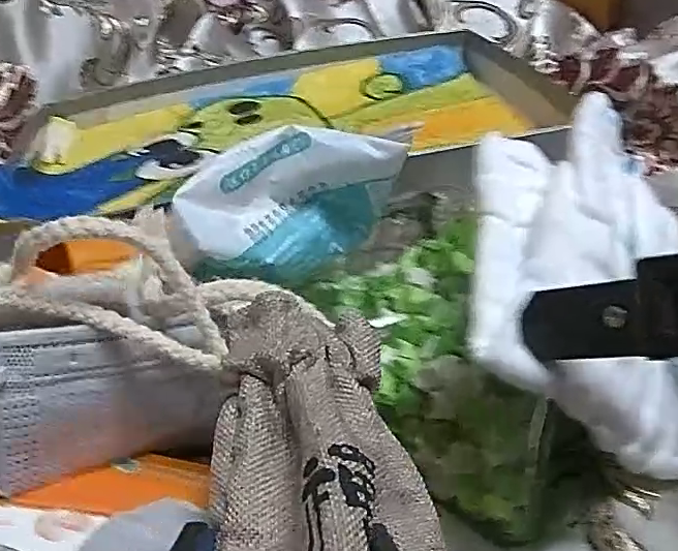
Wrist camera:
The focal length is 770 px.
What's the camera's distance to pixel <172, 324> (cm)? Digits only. 19.4
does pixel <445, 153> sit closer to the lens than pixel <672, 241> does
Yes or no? No
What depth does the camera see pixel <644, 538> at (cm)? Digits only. 22.6
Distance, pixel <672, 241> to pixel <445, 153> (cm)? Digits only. 17.2
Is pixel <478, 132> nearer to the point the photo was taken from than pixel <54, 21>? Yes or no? Yes
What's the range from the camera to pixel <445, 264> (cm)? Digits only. 30.8
